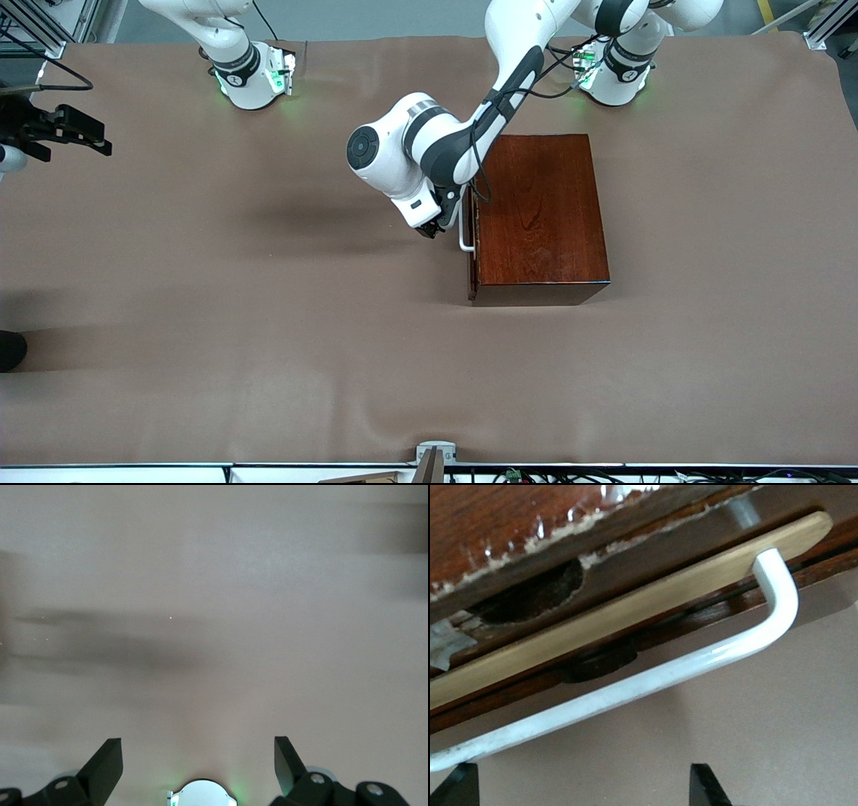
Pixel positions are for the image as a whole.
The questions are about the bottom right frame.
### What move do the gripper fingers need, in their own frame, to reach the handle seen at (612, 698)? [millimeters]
Approximately 13 mm to the right, 48 mm up and 39 mm back.

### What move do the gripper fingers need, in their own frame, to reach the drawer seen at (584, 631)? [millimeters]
Approximately 3 mm to the right, 70 mm up and 27 mm back.

